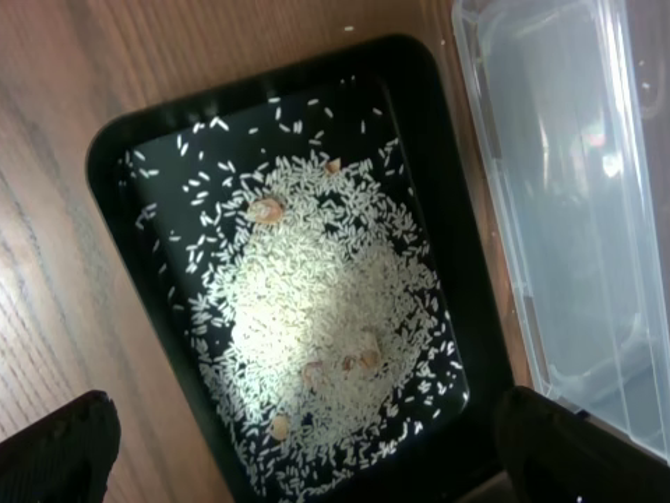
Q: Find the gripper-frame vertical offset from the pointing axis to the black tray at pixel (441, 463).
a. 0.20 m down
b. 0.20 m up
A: a
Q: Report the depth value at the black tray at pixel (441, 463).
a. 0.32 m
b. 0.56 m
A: a
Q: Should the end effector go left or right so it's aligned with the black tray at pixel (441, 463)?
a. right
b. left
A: a
